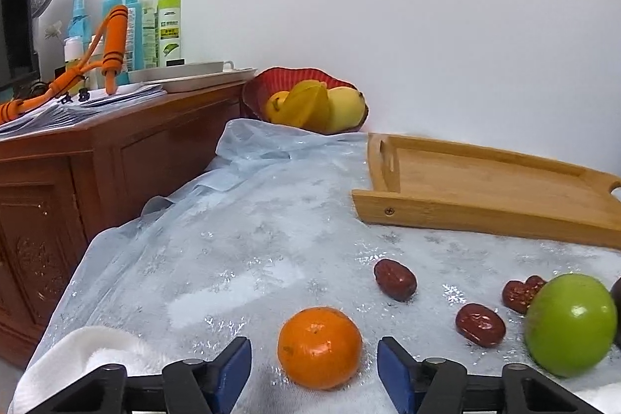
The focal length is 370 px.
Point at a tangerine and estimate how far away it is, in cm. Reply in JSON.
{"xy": [319, 345], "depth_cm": 16.7}
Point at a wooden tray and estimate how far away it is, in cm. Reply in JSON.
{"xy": [427, 184], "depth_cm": 38.2}
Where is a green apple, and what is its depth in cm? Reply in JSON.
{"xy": [571, 318], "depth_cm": 15.8}
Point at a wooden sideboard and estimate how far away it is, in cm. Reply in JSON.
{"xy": [16, 210], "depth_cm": 34.5}
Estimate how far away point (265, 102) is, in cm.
60.0
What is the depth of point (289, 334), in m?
0.17
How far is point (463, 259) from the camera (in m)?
0.27
